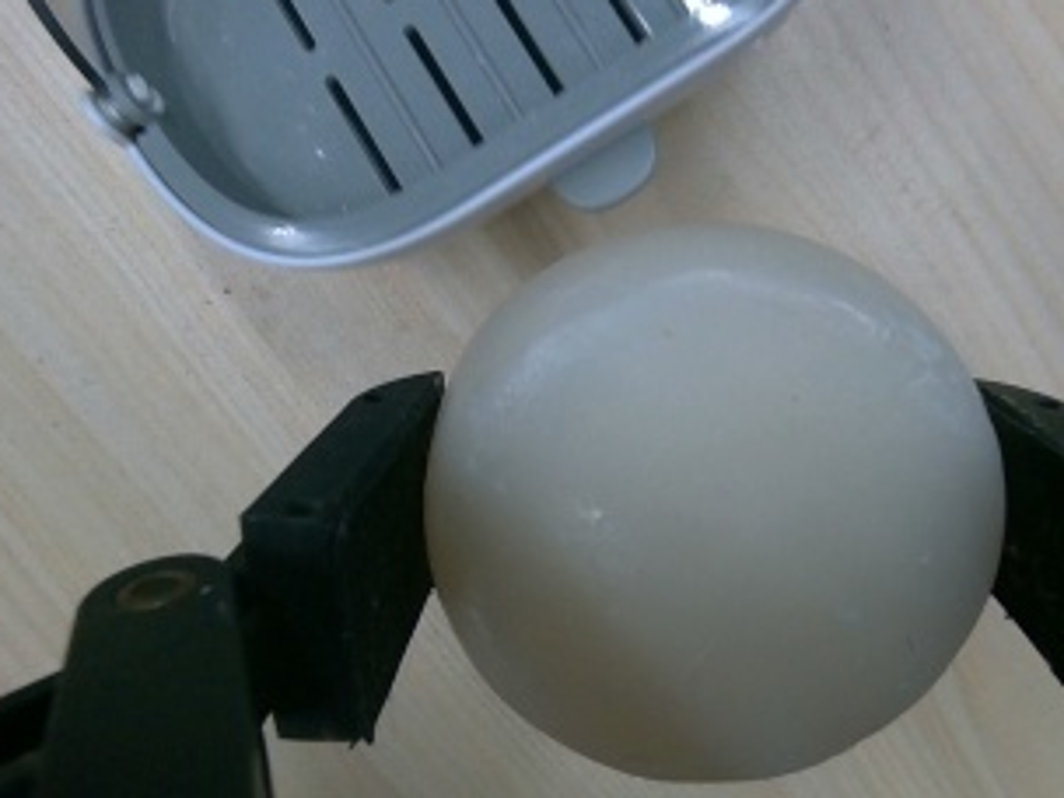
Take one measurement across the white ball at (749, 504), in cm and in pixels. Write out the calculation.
Physical size ≈ 6.4 cm
Opposite edges: (428, 504), (1002, 504)
Size in pixels = 1002 - 428 = 574 px
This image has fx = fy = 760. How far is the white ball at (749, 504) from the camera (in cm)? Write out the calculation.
Distance from the camera = focal length × physical size / size in pixels = 760 × 6.4 / 574 = 8.5 cm
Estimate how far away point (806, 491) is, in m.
0.078
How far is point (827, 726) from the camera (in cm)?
8.4
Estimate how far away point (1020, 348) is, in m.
0.181
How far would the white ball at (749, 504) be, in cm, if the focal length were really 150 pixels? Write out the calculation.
Distance from the camera = focal length × physical size / size in pixels = 150 × 6.4 / 574 = 1.7 cm
